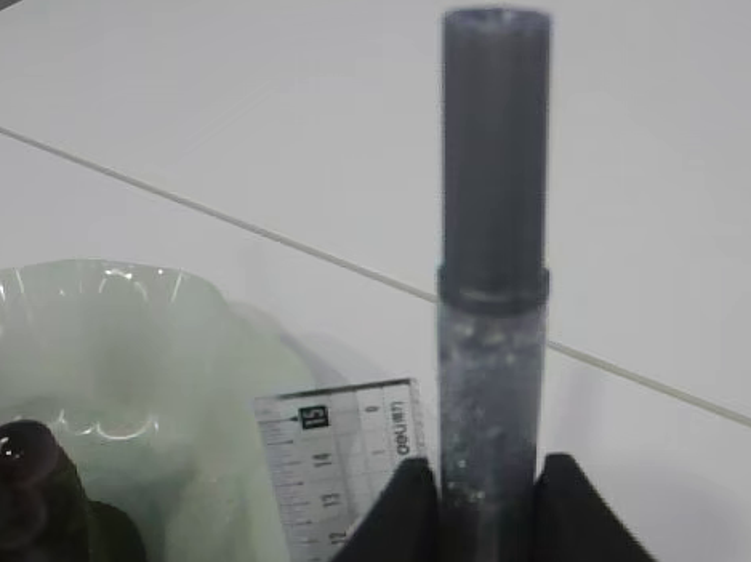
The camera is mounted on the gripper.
Give the end-effector-frame move to the upright glitter glue tube at pixel x=493, y=232, all three parts.
Answer: 0.1 centimeters to the right, then 4.5 centimeters up, then 1.4 centimeters back
